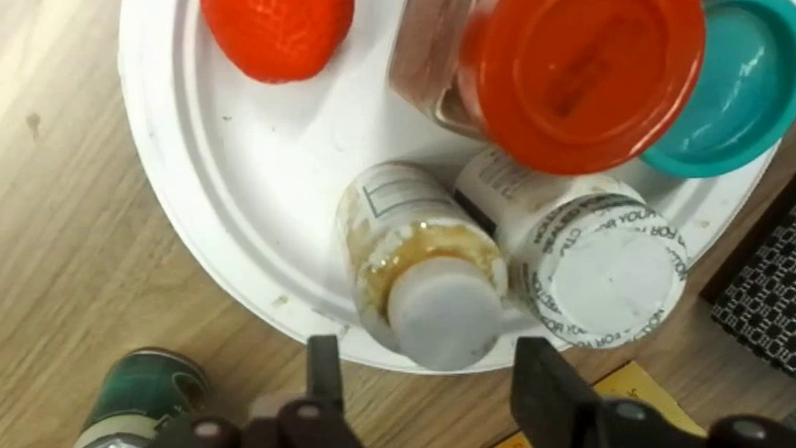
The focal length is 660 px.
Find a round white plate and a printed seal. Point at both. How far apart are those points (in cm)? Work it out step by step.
Round white plate: pixel (270, 166), depth ~ 23.8 cm
Printed seal: pixel (574, 238), depth ~ 16.5 cm
Offset in the image plane ~ 8.6 cm
Depth offset = 23.8 - 16.5 = 7.3 cm
Straight-line distance = sqrt(offset in the image plane**2 + depth offset**2) = sqrt(8.6**2 + 7.3**2) = 11.3 cm
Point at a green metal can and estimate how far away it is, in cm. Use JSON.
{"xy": [134, 419], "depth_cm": 22.1}
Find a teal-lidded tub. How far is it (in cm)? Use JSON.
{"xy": [739, 84], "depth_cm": 18.5}
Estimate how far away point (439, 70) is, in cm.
15.3
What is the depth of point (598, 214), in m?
0.164
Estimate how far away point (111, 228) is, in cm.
24.7
